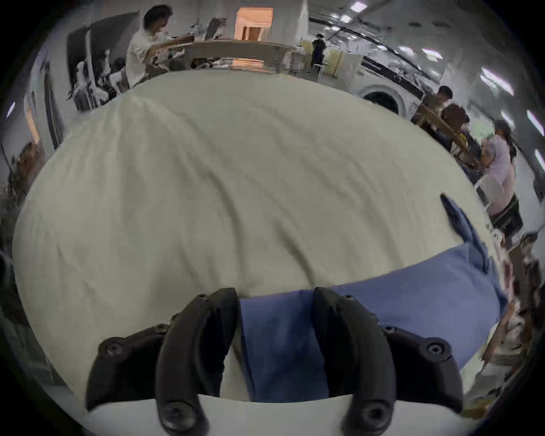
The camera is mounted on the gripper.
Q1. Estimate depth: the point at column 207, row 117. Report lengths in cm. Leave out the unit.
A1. 18.2

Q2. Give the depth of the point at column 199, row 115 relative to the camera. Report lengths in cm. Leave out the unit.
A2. 18.6

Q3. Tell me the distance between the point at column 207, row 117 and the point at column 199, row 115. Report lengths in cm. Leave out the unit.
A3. 1.9

